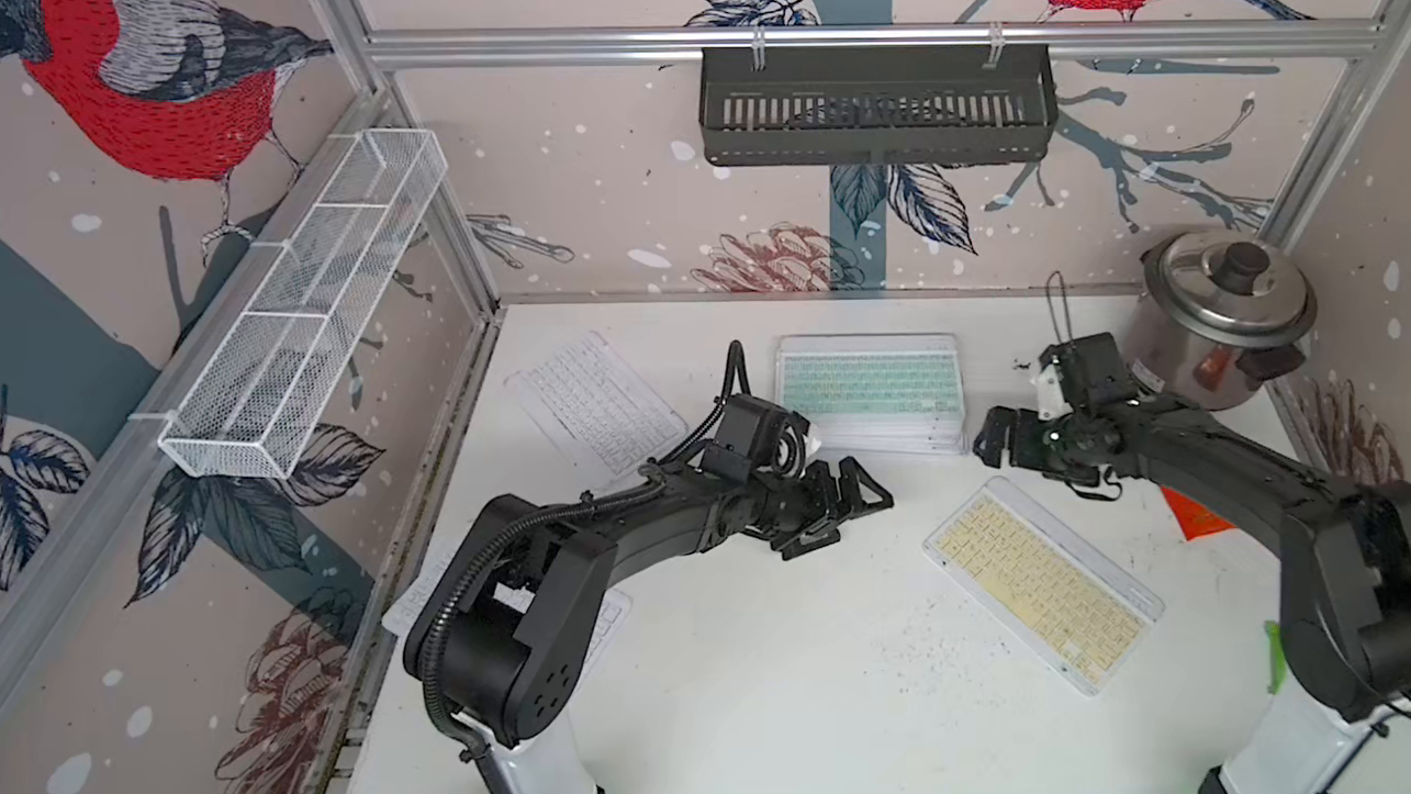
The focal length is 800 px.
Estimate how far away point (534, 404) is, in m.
1.113
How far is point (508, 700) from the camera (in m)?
0.471
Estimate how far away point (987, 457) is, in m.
0.876
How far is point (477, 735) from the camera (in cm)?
51.0
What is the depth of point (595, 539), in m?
0.525
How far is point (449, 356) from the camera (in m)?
1.199
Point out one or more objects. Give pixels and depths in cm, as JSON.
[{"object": "steel rice cooker", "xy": [1223, 293], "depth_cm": 96.6}, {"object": "black hanging wire basket", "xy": [831, 115], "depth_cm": 106.7}]
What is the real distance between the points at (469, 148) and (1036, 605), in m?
0.934
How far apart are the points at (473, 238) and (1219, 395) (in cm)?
108.5
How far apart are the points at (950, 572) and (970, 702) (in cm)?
14.7
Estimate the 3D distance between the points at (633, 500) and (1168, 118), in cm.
86.1
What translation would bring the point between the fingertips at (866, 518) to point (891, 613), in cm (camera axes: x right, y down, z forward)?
2.8, 10.9, 0.6
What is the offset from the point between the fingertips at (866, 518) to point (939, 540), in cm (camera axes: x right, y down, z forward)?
9.1, 3.9, 6.2
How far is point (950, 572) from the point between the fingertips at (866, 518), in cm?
12.9
